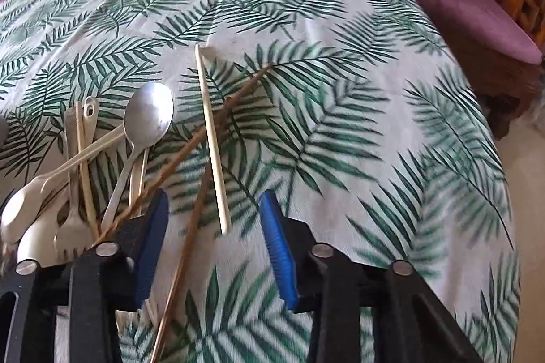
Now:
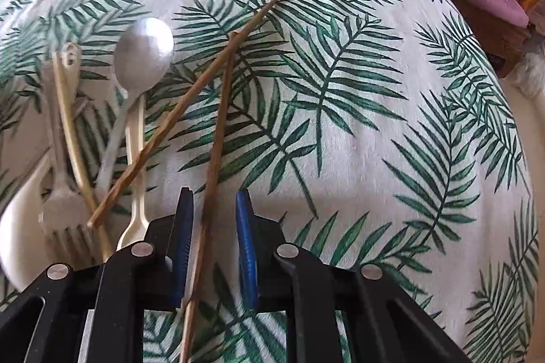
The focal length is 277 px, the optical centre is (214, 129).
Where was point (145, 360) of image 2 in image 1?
[123, 361]
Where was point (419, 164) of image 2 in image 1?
[384, 222]
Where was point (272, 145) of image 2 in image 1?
[247, 200]
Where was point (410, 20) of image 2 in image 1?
[402, 79]
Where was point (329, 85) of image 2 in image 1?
[307, 148]
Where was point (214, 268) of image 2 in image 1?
[187, 294]
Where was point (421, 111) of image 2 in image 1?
[394, 170]
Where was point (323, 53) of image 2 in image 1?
[307, 118]
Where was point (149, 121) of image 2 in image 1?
[149, 173]
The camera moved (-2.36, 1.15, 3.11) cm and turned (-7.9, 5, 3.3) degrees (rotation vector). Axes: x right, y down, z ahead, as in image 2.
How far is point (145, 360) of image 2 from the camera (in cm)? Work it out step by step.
Match in image 1: (123, 361)
Lens distortion: too large to triangulate
Depth ≈ 9.6 cm
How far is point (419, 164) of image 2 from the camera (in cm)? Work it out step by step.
Match in image 1: (384, 222)
Lens distortion: too large to triangulate
Depth ≈ 13.1 cm
